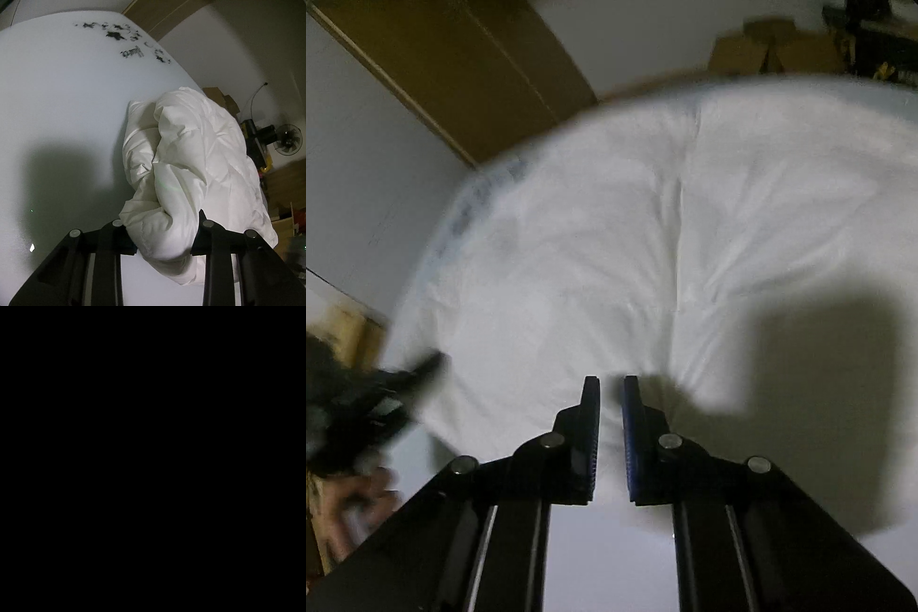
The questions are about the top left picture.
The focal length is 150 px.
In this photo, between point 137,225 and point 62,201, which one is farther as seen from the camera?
point 62,201

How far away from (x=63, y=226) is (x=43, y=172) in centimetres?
5.0

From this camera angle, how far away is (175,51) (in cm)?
140.3

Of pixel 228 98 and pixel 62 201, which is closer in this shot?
pixel 62 201

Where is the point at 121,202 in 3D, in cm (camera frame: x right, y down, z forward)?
(-3.4, 5.2, 14.4)

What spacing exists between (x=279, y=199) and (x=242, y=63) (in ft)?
6.51

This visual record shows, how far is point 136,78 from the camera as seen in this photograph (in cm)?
23.5

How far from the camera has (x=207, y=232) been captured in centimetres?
7.1

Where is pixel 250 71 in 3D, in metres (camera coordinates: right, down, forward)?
(1.094, -0.958, 1.191)

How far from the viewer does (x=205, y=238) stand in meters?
0.07

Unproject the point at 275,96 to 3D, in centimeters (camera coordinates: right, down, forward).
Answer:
(148.5, -72.0, 120.8)

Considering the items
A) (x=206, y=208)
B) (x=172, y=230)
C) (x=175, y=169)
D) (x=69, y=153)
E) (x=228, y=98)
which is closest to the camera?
(x=172, y=230)

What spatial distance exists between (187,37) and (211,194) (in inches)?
69.45

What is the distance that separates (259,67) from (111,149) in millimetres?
1844

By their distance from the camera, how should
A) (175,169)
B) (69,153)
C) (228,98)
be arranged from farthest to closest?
(228,98) > (69,153) > (175,169)

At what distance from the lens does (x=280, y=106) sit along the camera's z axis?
124.3 cm

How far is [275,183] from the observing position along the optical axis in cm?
171.8

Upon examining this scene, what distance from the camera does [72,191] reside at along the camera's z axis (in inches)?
4.56

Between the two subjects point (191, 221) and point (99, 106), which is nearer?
point (191, 221)

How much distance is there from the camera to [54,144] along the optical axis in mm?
118

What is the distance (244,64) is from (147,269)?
6.115 ft

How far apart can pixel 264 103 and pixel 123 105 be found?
6.266 ft

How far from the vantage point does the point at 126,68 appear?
224 mm
